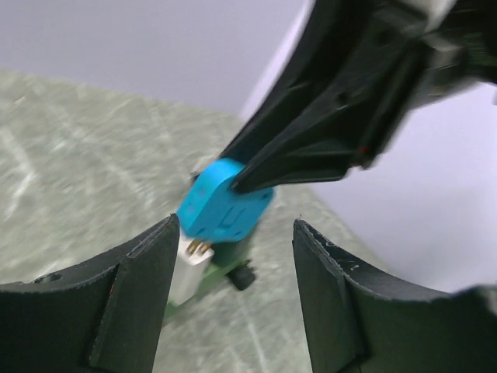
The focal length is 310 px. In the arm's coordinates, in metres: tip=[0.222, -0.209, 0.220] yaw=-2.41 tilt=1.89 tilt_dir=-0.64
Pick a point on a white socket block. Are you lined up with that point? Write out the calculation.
White socket block: at (189, 268)
Going straight down, the gripper lands: below the picture
Offset right in the picture ≈ 0.011 m
Offset up in the picture ≈ 0.077 m
Picture right, in the arm's axes = (cos(yaw), sin(yaw)) = (cos(-2.41), sin(-2.41)) = (-0.744, -0.668)
Picture up, in the arm's axes = (-sin(yaw), cos(yaw)) = (0.668, -0.744)
Move = offset right × picture right + offset up × picture up = 0.011 × (-0.744, -0.668) + 0.077 × (0.668, -0.744) = (0.043, -0.065) m
Goal = tip + move = (0.222, -0.209) + (0.043, -0.065) = (0.265, -0.274) m
Distance to move = √(0.043² + (-0.065)²) = 0.078 m
Lined up (within 0.02 m)? 0.078 ≥ 0.02, so no
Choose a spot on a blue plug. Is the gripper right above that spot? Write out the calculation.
Blue plug: at (225, 206)
Going straight down, the gripper lands: below the picture
Offset right in the picture ≈ -0.001 m
Offset up in the picture ≈ 0.040 m
Picture right, in the arm's axes = (cos(yaw), sin(yaw)) = (cos(-2.41), sin(-2.41)) = (-0.744, -0.668)
Picture up, in the arm's axes = (-sin(yaw), cos(yaw)) = (0.668, -0.744)
Move = offset right × picture right + offset up × picture up = -0.001 × (-0.744, -0.668) + 0.040 × (0.668, -0.744) = (0.027, -0.029) m
Goal = tip + move = (0.222, -0.209) + (0.027, -0.029) = (0.249, -0.238) m
Distance to move = √(0.027² + (-0.029)²) = 0.040 m
Lined up (within 0.02 m)? 0.040 ≥ 0.02, so no
